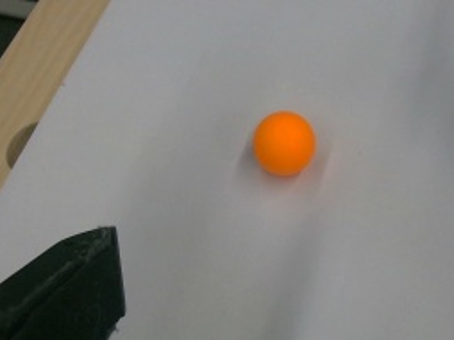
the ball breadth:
0.040 meters
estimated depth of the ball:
0.235 meters
